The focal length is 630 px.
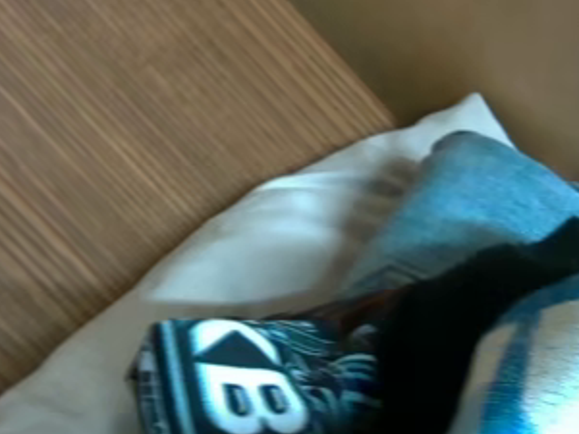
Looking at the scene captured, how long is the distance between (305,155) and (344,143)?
2.2 centimetres

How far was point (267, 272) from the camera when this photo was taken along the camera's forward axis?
0.213m

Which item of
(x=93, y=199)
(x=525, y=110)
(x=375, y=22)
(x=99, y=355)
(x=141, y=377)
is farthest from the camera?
(x=375, y=22)

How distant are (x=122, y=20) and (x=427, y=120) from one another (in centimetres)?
13.7

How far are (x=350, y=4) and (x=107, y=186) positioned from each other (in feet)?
0.488

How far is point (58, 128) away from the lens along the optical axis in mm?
251

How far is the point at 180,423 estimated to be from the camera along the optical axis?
0.118 m

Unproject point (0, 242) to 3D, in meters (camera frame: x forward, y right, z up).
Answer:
(0.228, -0.099, -0.009)

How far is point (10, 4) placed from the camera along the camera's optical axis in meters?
0.264

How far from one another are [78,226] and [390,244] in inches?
4.59

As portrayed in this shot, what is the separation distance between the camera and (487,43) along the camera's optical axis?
26.6 cm

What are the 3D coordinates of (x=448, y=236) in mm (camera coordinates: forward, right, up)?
(197, 51, -6)

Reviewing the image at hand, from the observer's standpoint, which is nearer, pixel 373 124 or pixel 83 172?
pixel 83 172

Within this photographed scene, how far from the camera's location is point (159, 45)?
0.281 meters

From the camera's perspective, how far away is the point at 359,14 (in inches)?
12.19

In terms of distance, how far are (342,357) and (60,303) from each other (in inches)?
4.96

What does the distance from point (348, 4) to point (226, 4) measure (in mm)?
59

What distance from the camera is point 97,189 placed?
24.7 cm

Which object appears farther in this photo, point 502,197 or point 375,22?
point 375,22

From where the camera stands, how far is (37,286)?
226mm

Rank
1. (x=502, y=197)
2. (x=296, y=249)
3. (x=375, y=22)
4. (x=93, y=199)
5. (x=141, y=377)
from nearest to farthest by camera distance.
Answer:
(x=141, y=377) < (x=502, y=197) < (x=296, y=249) < (x=93, y=199) < (x=375, y=22)

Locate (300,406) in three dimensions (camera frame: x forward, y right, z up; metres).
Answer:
(0.124, 0.002, -0.038)

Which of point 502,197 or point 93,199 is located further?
point 93,199
